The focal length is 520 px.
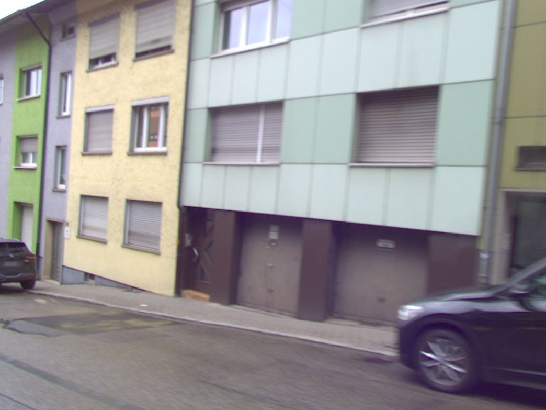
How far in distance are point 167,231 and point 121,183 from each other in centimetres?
288

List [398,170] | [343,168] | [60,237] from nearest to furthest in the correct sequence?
[398,170]
[343,168]
[60,237]

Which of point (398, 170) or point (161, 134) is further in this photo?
point (161, 134)

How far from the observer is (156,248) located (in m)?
15.0

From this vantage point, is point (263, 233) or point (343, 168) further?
point (263, 233)

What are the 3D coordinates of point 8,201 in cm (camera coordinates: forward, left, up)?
(2251, 1106, 12)

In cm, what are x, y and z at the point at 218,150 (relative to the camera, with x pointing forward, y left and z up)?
(1321, 134, 131)

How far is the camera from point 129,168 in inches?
625

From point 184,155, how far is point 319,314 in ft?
18.9

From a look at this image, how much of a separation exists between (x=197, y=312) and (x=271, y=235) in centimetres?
235

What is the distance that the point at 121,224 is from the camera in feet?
53.0

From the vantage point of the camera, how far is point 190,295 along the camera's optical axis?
13571 millimetres

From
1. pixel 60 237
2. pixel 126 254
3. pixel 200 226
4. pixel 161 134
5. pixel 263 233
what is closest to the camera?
pixel 263 233

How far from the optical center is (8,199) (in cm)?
2253

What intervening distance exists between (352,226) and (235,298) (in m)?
3.75

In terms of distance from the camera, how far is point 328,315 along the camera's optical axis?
10464 mm

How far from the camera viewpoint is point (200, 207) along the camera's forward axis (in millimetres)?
13706

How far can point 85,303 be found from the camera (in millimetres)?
13587

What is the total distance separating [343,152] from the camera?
1018 centimetres

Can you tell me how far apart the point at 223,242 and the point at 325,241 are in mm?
3088

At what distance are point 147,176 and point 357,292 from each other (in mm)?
7633

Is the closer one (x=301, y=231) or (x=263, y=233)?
(x=301, y=231)

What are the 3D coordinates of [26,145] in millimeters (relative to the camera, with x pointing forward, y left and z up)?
(21909, 10004, 2332)
